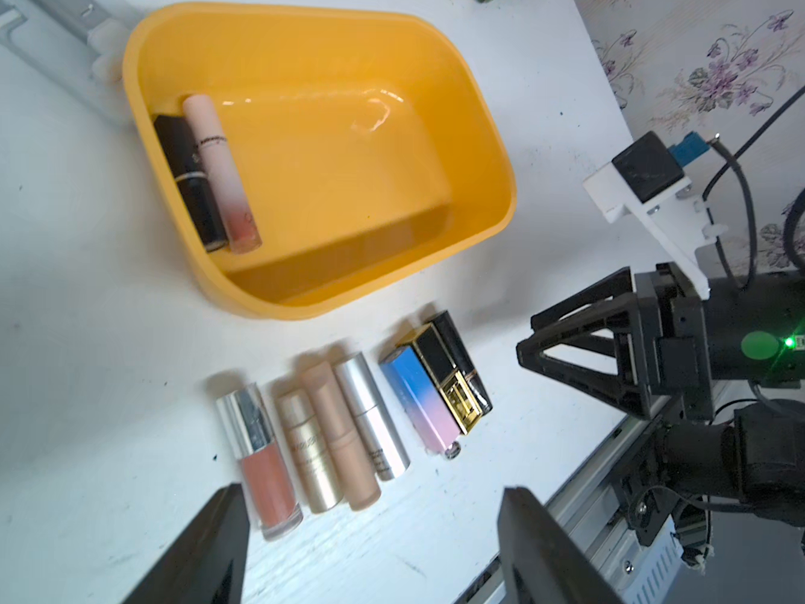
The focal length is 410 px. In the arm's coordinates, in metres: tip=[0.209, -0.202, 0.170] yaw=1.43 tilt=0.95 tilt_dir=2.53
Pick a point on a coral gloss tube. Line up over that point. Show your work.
Coral gloss tube: pixel (264, 474)
Going straight down, the gripper lands at: (238, 468)
Error right in the image ≈ 0.012 m
Error up in the image ≈ -0.002 m
Image right, in the arm's axes = (cos(yaw), sin(yaw)) = (cos(1.43), sin(1.43)) = (0.140, 0.990)
Image up, in the arm's axes = (-sin(yaw), cos(yaw)) = (-0.990, 0.140)
Move = error right × image right + error up × image up = 0.012 × (0.140, 0.990) + (-0.002) × (-0.990, 0.140) = (0.004, 0.012) m
New position = tip + move = (0.209, -0.202) + (0.004, 0.012) = (0.213, -0.190) m
Length of the move = √(0.004² + 0.012²) = 0.013 m
Lined up to begin with (within 0.02 m)? 0.013 < 0.02, so yes
